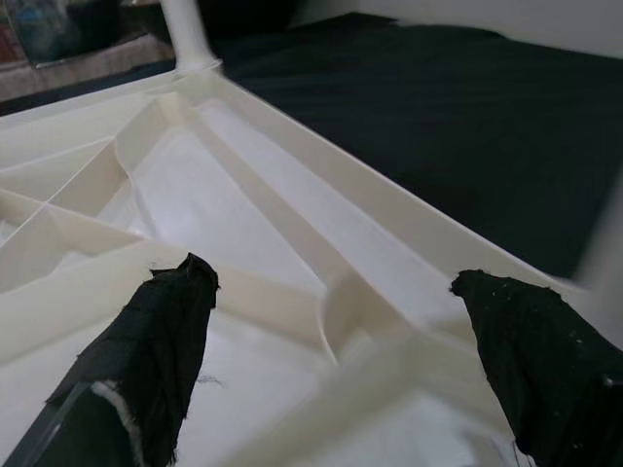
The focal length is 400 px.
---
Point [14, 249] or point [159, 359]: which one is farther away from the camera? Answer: Point [14, 249]
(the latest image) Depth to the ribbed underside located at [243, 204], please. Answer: 24.3 cm
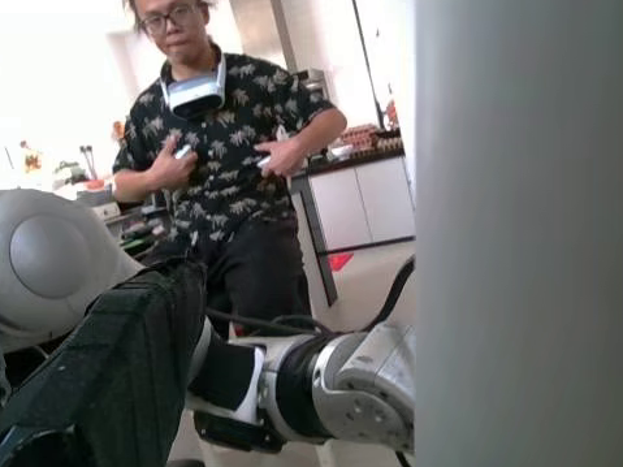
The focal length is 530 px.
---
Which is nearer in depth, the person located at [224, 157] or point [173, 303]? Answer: Point [173, 303]
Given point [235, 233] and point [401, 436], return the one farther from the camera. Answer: Point [235, 233]
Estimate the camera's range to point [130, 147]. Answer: 148.6 cm
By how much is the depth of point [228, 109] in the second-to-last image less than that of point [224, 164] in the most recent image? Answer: 104.3 cm
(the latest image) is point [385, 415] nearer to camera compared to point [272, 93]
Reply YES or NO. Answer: YES
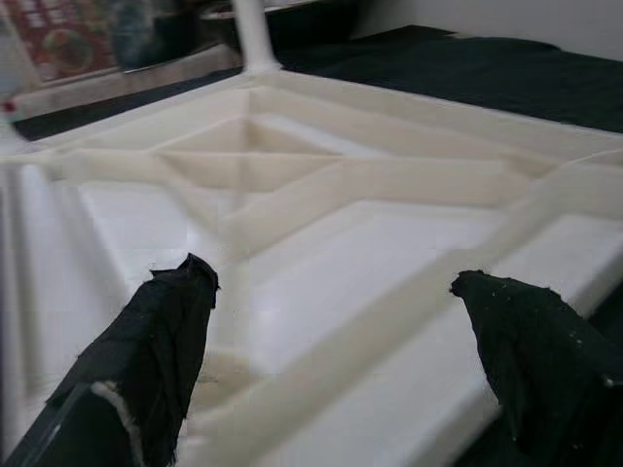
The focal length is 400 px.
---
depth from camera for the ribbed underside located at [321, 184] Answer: 25.2 cm
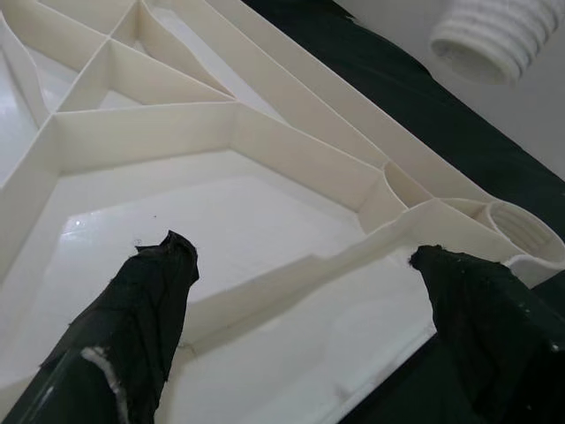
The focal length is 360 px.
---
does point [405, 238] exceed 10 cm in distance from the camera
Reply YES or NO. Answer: YES
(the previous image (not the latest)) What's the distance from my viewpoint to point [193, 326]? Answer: 8.7 cm
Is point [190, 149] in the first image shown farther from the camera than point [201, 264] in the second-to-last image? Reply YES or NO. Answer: YES
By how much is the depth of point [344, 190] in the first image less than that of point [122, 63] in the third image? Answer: 62.8 cm
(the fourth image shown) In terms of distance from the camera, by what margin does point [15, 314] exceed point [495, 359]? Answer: 5.9 cm
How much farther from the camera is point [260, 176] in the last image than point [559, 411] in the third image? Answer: 17.8 cm
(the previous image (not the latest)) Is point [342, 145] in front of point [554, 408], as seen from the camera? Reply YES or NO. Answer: NO
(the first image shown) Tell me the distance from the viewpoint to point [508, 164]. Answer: 25.8 cm
